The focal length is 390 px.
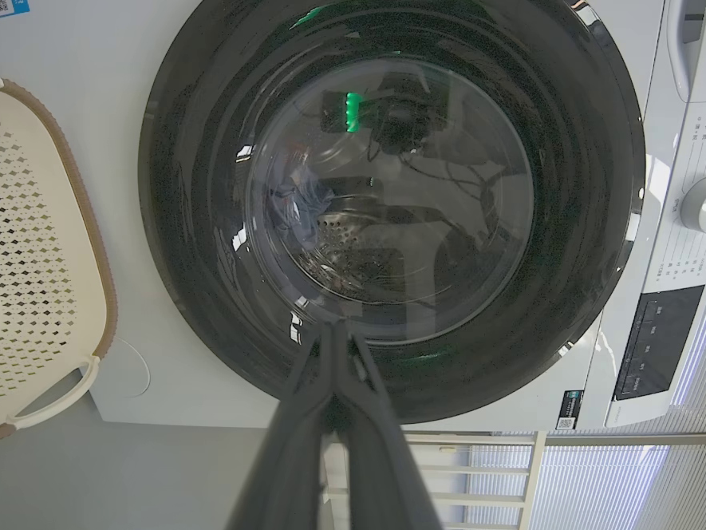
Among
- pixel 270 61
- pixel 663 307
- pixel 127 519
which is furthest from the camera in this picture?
pixel 127 519

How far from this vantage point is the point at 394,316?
45.3cm

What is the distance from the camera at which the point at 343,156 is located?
15.58 inches

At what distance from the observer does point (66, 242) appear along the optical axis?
430 millimetres

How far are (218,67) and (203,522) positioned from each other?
1006 mm

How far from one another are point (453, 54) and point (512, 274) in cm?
21.5

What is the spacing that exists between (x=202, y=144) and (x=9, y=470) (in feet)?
1.497

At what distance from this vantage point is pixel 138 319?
1.606 feet

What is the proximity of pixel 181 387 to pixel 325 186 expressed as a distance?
0.342 m

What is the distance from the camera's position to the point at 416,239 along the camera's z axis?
0.421m

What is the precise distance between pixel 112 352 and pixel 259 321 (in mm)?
238

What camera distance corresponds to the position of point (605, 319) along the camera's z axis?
0.443 meters

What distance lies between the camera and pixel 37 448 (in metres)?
0.487

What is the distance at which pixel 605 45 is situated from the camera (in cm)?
31.2

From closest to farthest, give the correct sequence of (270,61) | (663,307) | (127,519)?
1. (270,61)
2. (663,307)
3. (127,519)

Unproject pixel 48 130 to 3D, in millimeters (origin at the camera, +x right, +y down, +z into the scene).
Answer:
(-304, -134, 378)

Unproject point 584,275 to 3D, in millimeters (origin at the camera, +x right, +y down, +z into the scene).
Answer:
(214, 10, 366)

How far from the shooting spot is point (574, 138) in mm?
336

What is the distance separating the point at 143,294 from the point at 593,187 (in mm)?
491

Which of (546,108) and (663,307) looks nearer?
(546,108)

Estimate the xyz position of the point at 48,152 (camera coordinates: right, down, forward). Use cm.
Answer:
(-31.3, -11.6, 39.0)

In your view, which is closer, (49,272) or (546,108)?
(546,108)

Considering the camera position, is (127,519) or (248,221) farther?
(127,519)
